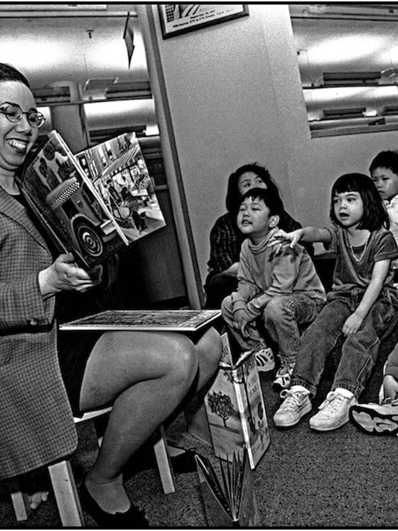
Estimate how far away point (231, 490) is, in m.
1.03
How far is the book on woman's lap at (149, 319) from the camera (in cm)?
127.0
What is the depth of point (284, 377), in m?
2.05
